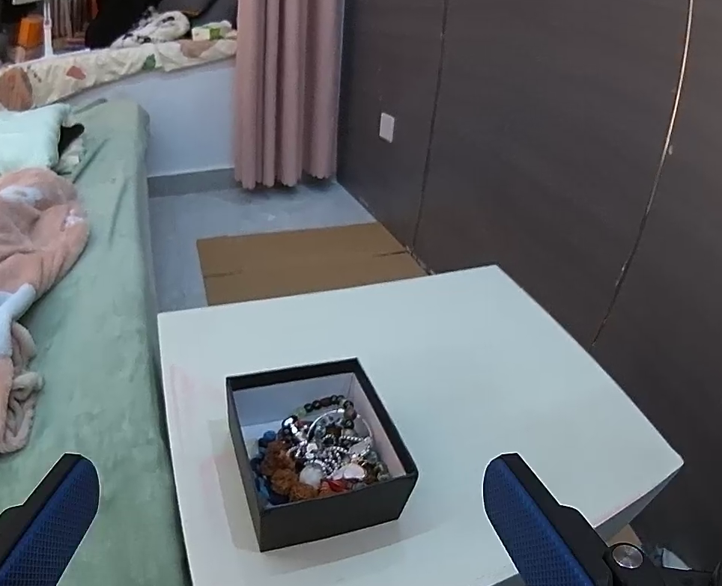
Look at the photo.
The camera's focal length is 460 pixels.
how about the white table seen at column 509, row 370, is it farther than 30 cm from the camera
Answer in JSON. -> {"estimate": true}
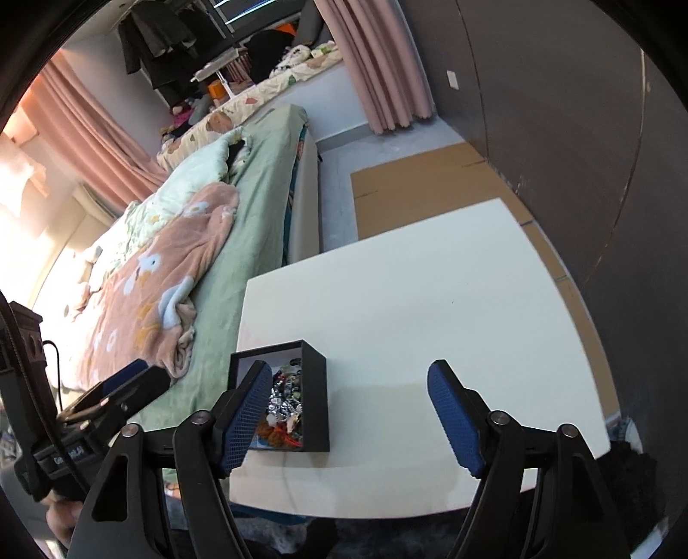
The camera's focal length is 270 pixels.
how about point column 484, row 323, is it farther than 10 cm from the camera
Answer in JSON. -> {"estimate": true}
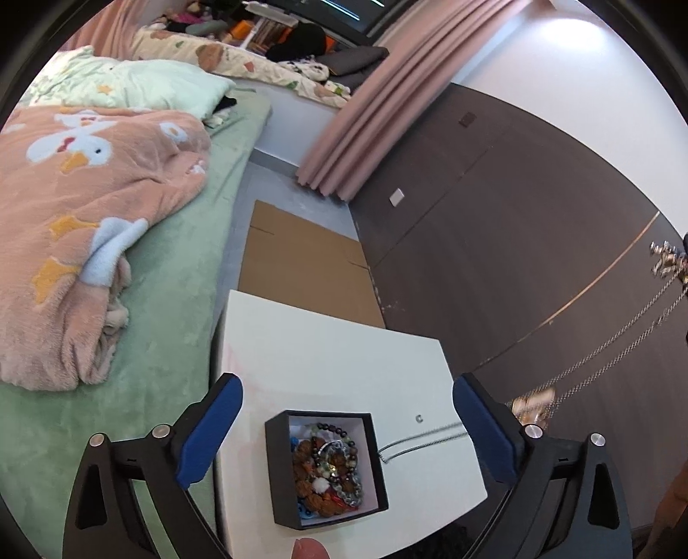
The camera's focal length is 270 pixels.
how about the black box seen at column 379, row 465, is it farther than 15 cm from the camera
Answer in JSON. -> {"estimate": true}
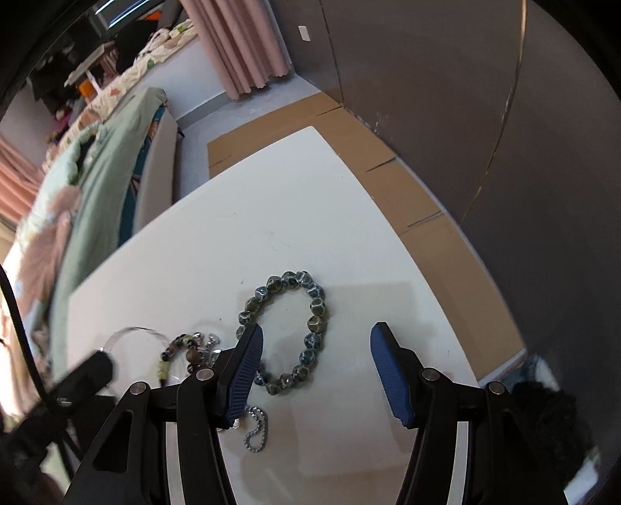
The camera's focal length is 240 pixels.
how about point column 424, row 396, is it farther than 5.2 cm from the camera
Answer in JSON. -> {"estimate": true}
